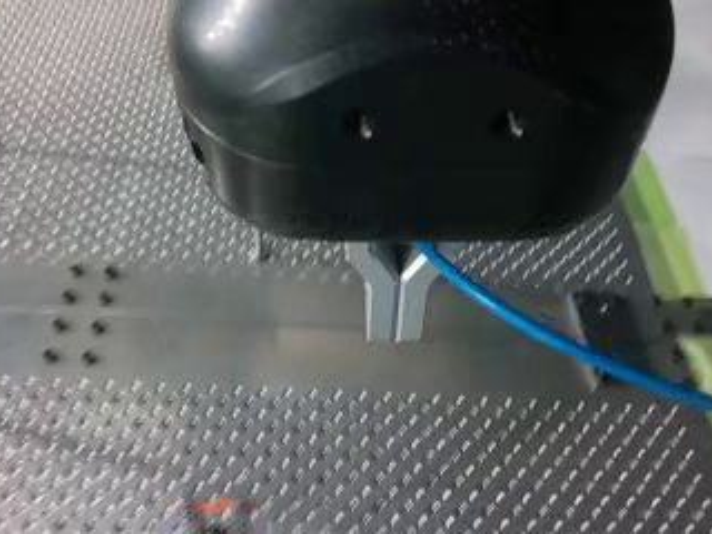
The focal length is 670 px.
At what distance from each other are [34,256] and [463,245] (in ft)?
1.30

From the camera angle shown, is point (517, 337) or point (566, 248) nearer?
point (517, 337)

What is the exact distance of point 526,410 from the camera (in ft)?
1.80

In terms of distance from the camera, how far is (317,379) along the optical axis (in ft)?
1.80

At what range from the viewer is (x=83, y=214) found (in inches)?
25.09

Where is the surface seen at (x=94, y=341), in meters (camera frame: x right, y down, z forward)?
(-0.215, 0.061, 0.552)

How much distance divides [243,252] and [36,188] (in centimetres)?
21.5

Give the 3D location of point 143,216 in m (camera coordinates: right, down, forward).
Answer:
(-0.203, -0.048, 0.643)

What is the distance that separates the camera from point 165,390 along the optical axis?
1.742 feet

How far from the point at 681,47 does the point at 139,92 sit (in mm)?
706

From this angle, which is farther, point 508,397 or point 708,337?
point 708,337

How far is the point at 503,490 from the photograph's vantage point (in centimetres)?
50.5

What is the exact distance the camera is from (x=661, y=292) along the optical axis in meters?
0.64

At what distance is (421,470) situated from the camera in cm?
50.8

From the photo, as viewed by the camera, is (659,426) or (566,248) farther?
(566,248)

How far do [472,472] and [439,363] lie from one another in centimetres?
9.6

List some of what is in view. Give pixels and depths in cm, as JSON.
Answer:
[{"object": "green tape", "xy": [695, 277], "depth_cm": 65.9}, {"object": "plain metal strip", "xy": [199, 323], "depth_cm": 57.4}]

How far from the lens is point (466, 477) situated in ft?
1.67
